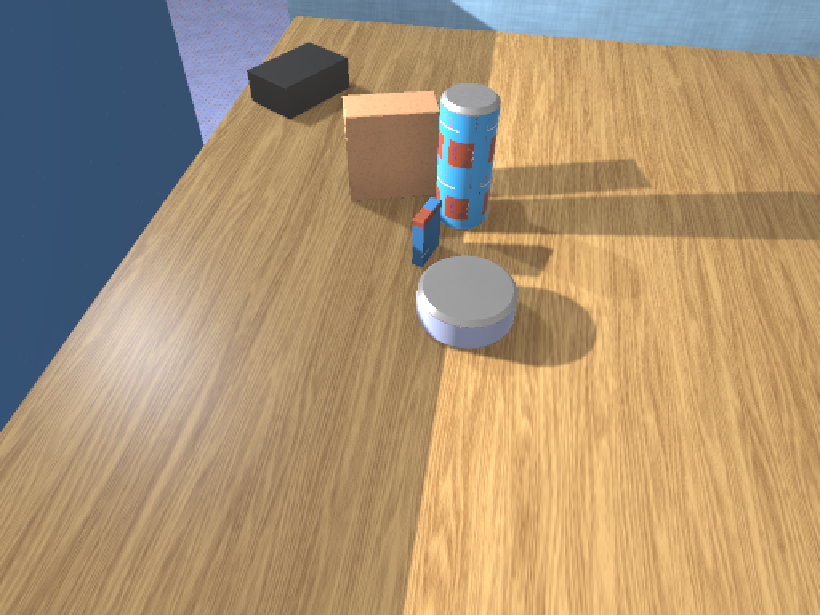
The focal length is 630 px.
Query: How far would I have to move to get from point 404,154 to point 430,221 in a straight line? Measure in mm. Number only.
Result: 101
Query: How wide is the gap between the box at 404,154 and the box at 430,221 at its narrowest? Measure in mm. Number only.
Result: 73
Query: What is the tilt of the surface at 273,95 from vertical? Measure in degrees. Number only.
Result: 0
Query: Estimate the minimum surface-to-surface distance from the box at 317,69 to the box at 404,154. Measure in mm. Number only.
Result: 146
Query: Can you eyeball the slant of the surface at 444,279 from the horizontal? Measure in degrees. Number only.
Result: 0
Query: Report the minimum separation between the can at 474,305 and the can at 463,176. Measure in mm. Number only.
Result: 70
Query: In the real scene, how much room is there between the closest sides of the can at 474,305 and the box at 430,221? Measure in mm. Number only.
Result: 27
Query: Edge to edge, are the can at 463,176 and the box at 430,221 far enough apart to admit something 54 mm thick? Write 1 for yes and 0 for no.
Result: 0
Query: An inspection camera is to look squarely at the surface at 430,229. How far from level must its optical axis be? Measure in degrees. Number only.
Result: 0
